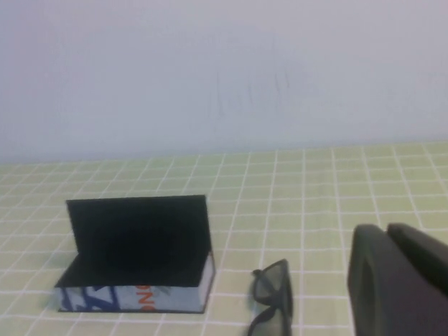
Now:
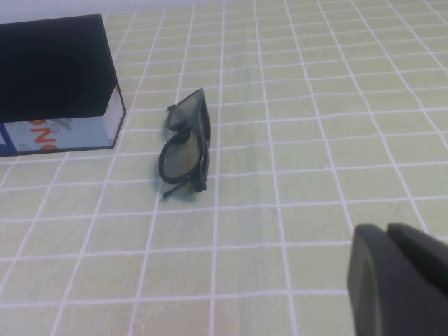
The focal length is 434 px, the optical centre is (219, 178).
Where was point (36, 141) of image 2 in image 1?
[138, 302]
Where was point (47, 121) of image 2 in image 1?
[151, 287]
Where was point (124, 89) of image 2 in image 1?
[214, 245]
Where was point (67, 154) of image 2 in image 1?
[163, 315]
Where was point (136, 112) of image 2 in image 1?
[224, 272]
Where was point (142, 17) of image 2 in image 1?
[230, 162]
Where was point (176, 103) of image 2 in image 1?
[261, 268]
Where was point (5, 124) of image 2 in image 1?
[115, 287]
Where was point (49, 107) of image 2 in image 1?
[152, 272]
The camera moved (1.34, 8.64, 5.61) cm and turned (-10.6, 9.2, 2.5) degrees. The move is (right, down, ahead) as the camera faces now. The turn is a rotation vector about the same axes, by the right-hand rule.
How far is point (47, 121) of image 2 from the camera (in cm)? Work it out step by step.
Match in image 1: (151, 287)
Lens distortion: small
Without the rotation = (151, 287) rotated by (10.6, -9.2, -2.5) degrees = (83, 211)
Disparity in y = 211 - 121 = 90 px
Pixels from centre = 211 - 178 = 33 px
Depth = (focal length * move down - pixels from centre * move ahead) / disparity = (434 * 8.64 - 33 * 5.61) / 90 = (3749.76 - 185.13) / 90 = 3564.63 / 90 = 39.6 cm
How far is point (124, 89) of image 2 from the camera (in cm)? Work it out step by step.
Match in image 1: (214, 245)
Lens distortion: small
Without the rotation = (214, 245) rotated by (10.6, -9.2, -2.5) degrees = (145, 166)
Disparity in y = 166 - 89 = 77 px
Pixels from centre = 166 - 178 = -12 px
Depth = (focal length * move down - pixels from centre * move ahead) / disparity = (434 * 8.64 - (-12) * 5.61) / 77 = (3749.76 - (-67.32)) / 77 = 3817.08 / 77 = 49.6 cm
